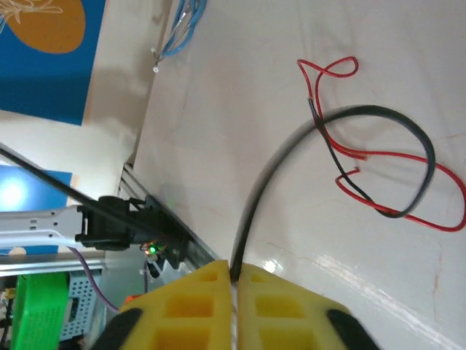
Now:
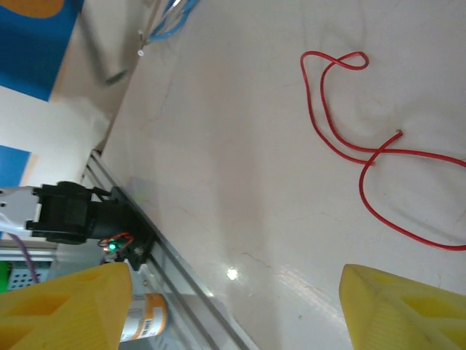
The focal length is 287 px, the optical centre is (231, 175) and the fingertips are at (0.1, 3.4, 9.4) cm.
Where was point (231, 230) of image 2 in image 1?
[255, 224]
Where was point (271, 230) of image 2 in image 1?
[289, 219]
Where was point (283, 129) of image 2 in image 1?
[289, 129]
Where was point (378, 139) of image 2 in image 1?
[368, 140]
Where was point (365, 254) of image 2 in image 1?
[373, 234]
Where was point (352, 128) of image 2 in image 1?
[347, 131]
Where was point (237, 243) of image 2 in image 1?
[261, 234]
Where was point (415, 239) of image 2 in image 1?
[412, 220]
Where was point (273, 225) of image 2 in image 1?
[290, 215]
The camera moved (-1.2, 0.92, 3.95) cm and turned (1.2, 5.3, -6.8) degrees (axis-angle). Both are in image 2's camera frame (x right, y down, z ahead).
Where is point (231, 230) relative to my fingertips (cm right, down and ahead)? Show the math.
Match in image 1: (255, 224)
Lens distortion: small
Corrected for the turn = (255, 224) rotated by (-1.2, -5.3, 6.8) degrees = (222, 231)
Parallax in x = 222 - 231 = -9 px, too small to triangulate
Estimated depth ≈ 33.1 cm
Right of the camera = (x - centre x) * depth / focal length = (231 - 231) * 33.1 / 287 = 0.0 cm
Down from the camera = (y - centre y) * depth / focal length = (230 - 175) * 33.1 / 287 = 6.3 cm
Offset = (right, down, depth) - fingertips = (0.0, 6.3, 33.1) - (0.1, 3.4, 9.4) = (-0.1, 2.9, 23.7) cm
Would the fingertips close on that exact spot? no
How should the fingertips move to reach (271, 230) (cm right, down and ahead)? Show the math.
Match in image 1: (289, 219)
Lens distortion: small
Corrected for the turn = (289, 219) rotated by (-1.2, -5.3, 6.8) degrees = (256, 229)
Parallax in x = 256 - 271 = -15 px
Pixels from centre = 256 - 231 = 25 px
Depth = (focal length * move right - pixels from centre * move ahead) / parallax = (287 * (-1.2) - 25 * 3.95) / (-15) = (-344.4 - 98.75) / (-15) = -443.15 / (-15) = 29.5 cm
Right of the camera = (x - centre x) * depth / focal length = (271 - 231) * 29.5 / 287 = 4.1 cm
Down from the camera = (y - centre y) * depth / focal length = (230 - 175) * 29.5 / 287 = 5.7 cm
Offset = (right, down, depth) - fingertips = (4.1, 5.7, 29.5) - (0.1, 3.4, 9.4) = (4.0, 2.3, 20.1) cm
Would the fingertips close on that exact spot? no
